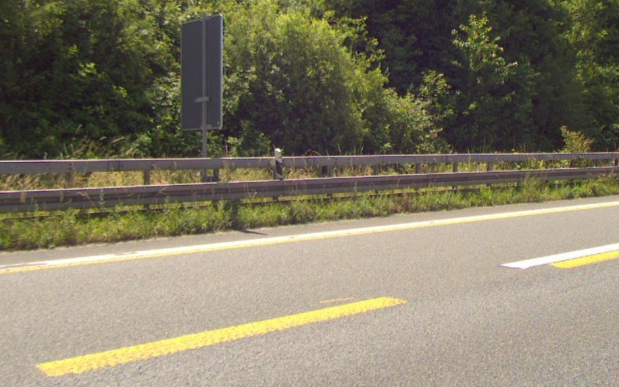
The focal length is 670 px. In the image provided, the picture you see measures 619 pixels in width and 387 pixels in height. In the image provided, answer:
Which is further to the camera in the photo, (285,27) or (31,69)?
(285,27)

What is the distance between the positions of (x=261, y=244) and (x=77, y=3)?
8889 millimetres

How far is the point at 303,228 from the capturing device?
11.6 meters

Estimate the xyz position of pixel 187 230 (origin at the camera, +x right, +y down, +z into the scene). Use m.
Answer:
(-1.96, 0.57, 11.10)

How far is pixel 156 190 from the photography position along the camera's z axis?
1125 cm

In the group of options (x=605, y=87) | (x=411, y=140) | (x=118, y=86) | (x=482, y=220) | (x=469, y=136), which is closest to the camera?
(x=482, y=220)

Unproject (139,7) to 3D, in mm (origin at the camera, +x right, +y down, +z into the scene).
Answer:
(-4571, -4842, 18066)

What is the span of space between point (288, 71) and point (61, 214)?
8826mm

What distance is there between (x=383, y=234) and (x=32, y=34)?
28.8 feet

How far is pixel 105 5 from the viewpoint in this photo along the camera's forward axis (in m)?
15.6

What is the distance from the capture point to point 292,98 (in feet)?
55.9

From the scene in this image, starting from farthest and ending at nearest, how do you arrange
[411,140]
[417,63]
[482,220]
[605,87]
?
[605,87] > [417,63] > [411,140] > [482,220]

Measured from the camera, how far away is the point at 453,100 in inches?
841

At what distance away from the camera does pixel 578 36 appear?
1107 inches

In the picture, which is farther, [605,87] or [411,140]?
[605,87]

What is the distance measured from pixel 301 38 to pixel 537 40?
11805 mm

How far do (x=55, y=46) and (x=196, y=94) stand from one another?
4.22 meters

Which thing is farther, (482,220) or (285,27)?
(285,27)

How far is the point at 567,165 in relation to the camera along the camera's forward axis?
1954cm

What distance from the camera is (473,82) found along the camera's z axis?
22290mm

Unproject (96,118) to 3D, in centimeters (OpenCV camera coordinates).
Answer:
(-478, -163, 1532)

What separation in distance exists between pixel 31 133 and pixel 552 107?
2093cm

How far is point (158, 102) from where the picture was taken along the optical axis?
1582 centimetres
